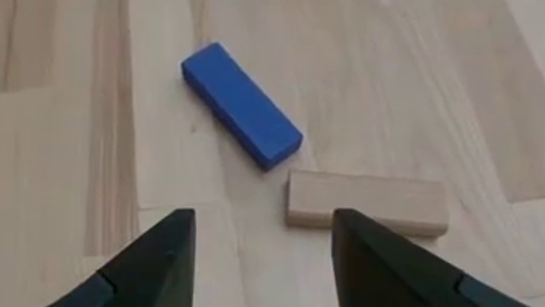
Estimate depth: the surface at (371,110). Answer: The depth is 292 millimeters.
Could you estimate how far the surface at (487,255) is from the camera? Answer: The surface at (487,255) sits about 261 millimeters away.
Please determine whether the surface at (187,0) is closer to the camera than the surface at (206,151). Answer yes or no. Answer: No.
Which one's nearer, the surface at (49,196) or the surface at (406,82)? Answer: Going with the surface at (49,196).
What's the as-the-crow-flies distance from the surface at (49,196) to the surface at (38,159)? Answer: 23 millimeters
